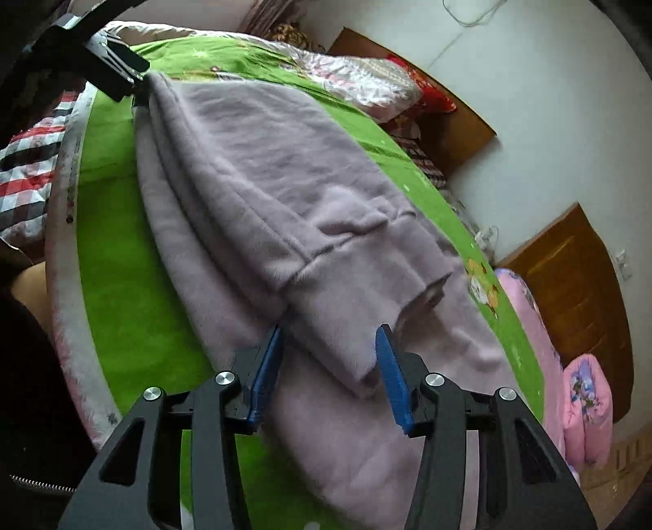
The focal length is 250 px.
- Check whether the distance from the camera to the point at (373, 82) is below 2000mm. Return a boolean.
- True
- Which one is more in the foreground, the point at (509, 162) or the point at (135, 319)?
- The point at (135, 319)
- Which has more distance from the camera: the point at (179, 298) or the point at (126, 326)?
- The point at (179, 298)
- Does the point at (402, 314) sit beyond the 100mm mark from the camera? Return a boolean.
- True
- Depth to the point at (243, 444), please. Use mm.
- 95mm
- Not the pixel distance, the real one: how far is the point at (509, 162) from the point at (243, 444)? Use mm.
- 1671mm
